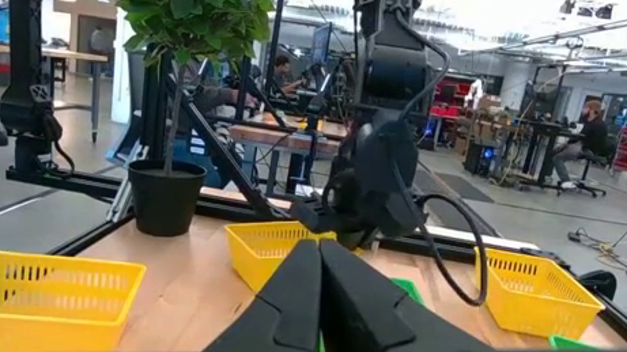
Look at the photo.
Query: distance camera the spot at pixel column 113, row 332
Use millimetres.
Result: 335 millimetres.
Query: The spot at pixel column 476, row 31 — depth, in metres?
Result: 4.931 metres.
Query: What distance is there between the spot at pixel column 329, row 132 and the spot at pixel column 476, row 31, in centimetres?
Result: 350.8 centimetres.
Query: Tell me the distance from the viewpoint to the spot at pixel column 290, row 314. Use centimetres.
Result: 6.7 centimetres.
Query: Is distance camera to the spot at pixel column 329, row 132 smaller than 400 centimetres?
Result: Yes.
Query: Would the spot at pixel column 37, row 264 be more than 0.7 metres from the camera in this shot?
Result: No.
